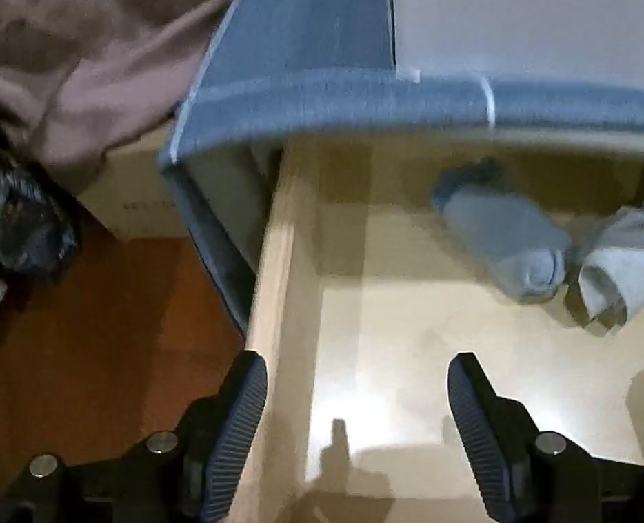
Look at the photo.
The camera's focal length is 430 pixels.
Compared with the point at (232, 181), is the point at (480, 345) closer to the camera?
(A) No (B) Yes
Answer: A
Tell me: the point at (494, 424) or the point at (523, 318), which is nearer the camera?
(A) the point at (523, 318) (B) the point at (494, 424)
Answer: B
Which of these two is further from the camera: the point at (322, 107), the point at (443, 326)?
(A) the point at (322, 107) (B) the point at (443, 326)
Answer: B
Report the depth value at the point at (165, 156).
(A) 81.5 cm (B) 16.7 cm (C) 48.0 cm (D) 28.3 cm
Answer: B
Taking depth into account, what's the distance between the point at (165, 156) and the point at (322, 107)?
(A) 6.9 cm (B) 15.1 cm (C) 71.7 cm (D) 32.9 cm
Answer: A
